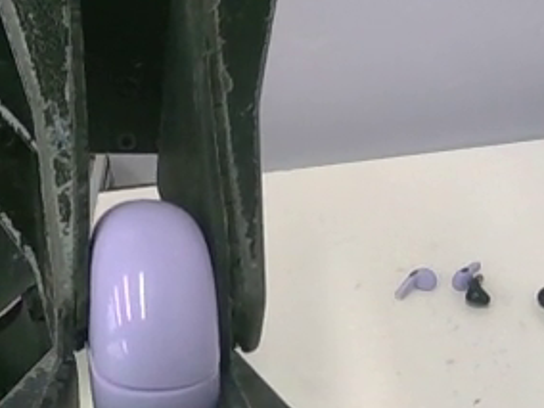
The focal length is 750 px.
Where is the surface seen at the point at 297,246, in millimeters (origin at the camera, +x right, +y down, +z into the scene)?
(19, 35, 619)

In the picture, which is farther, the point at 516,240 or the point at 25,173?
the point at 516,240

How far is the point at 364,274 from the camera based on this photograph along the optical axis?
584 mm

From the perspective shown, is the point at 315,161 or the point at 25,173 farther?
the point at 315,161

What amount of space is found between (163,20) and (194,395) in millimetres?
98

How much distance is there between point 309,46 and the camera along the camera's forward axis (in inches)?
28.81

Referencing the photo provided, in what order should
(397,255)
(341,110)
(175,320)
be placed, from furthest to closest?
(341,110), (397,255), (175,320)

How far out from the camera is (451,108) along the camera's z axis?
0.782 meters

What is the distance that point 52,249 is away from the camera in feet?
0.394

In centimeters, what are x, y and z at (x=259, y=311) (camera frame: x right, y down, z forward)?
(-0.2, 1.8, 12.7)

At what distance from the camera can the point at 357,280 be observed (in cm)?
57.8

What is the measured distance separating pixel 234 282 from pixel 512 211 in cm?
54.5

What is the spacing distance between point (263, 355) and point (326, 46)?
1.096 feet

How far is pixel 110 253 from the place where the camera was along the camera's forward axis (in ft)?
0.377

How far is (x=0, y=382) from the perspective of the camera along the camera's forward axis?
1.595 ft

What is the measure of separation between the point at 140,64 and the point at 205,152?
60 millimetres

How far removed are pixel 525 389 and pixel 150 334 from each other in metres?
0.425

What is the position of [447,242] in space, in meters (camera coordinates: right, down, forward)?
(0.134, 0.031, 0.607)

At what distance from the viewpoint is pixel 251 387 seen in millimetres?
119

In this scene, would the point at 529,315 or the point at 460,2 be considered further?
the point at 460,2

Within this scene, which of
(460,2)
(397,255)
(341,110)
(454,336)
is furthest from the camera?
(341,110)

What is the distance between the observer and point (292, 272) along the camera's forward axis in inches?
23.32

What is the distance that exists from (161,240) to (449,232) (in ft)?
1.722
